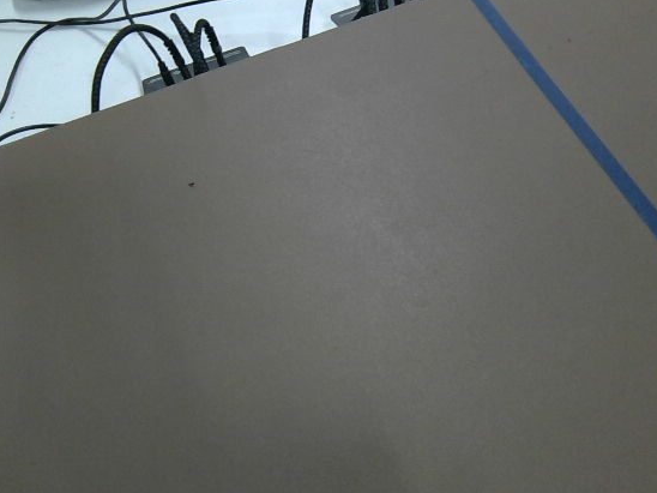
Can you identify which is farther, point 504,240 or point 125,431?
point 504,240

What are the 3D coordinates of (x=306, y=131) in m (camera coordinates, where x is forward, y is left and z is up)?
(0.327, 0.013, 0.068)

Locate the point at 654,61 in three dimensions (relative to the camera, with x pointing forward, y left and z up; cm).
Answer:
(32.7, -19.6, 11.1)

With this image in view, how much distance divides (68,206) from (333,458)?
0.203m

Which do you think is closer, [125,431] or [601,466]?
[601,466]

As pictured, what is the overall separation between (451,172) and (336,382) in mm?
131

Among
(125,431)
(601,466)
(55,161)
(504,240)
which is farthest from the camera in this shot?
(55,161)

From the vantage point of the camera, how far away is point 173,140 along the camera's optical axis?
1.091 ft

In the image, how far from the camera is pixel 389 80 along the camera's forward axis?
1.112ft

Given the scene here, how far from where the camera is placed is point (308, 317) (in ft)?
0.894

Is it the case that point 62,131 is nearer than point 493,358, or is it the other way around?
point 493,358

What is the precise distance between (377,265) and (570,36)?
199mm

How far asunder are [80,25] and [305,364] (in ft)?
1.494

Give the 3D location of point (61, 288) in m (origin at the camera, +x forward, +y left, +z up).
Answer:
(0.293, 0.139, -0.022)

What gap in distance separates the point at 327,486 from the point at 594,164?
214 mm

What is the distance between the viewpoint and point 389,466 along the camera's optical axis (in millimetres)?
237

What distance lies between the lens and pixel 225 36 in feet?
1.701

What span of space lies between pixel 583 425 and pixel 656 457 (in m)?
0.031

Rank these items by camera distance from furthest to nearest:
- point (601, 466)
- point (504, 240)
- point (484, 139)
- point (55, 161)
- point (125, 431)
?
point (55, 161) > point (484, 139) > point (504, 240) > point (125, 431) > point (601, 466)

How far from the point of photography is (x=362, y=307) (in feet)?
0.891

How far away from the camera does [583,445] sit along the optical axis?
0.765ft

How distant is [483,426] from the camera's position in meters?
0.241

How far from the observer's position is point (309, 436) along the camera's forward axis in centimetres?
24.6
